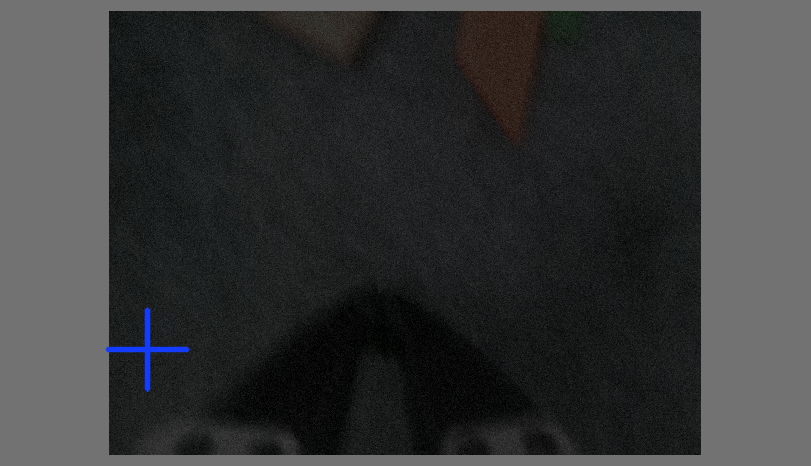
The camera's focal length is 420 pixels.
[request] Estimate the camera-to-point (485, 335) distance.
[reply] 15.9 centimeters
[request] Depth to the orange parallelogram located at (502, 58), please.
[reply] 15.8 centimeters
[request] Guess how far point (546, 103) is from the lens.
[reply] 16.5 centimeters
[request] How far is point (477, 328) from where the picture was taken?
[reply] 15.9 centimeters
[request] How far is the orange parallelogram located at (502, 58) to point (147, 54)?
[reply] 13.5 centimeters
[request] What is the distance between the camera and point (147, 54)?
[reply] 15.8 centimeters
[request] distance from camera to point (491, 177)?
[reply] 16.2 centimeters
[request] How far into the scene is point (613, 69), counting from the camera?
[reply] 16.8 centimeters
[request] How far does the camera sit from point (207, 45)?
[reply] 16.0 centimeters
